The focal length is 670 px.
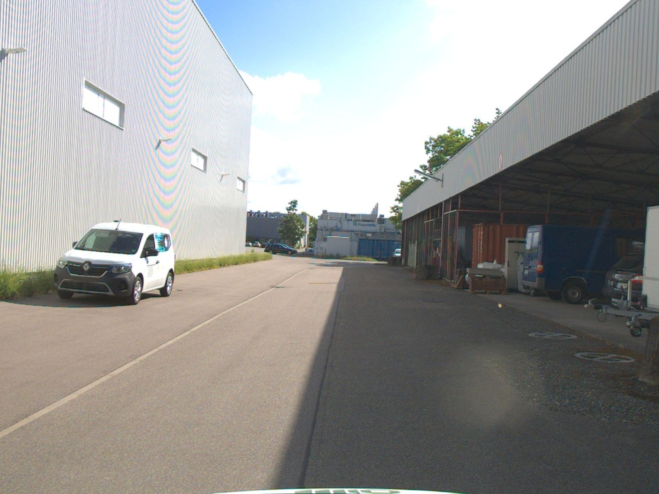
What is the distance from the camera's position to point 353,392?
7024 mm

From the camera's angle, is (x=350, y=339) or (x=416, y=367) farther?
(x=350, y=339)

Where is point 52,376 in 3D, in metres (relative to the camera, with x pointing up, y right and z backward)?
(-1.43, -3.21, -7.63)

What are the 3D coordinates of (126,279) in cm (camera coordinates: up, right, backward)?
(-68, -447, -1456)

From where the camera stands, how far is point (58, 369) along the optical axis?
8009 millimetres

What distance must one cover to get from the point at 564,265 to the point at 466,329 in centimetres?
886

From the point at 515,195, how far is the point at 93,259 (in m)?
33.5

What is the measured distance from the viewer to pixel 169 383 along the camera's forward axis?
7470mm

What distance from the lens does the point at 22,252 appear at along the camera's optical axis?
19.3 meters

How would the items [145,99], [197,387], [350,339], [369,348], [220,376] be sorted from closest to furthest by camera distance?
[197,387], [220,376], [369,348], [350,339], [145,99]

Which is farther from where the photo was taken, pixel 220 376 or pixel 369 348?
pixel 369 348

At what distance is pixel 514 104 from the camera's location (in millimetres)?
19681

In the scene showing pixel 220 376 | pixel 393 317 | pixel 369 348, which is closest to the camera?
pixel 220 376

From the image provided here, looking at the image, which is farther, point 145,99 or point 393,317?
point 145,99

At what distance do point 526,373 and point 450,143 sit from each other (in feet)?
196

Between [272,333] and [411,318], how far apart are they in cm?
406

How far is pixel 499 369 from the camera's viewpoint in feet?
28.8

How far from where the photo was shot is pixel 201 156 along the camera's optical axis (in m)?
42.6

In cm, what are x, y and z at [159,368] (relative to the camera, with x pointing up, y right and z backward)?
(-147, -216, -837)

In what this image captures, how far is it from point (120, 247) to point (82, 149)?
803 centimetres

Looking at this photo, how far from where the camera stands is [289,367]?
8428mm

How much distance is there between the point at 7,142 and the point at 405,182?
55471 millimetres

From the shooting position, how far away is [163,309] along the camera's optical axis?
48.3 feet
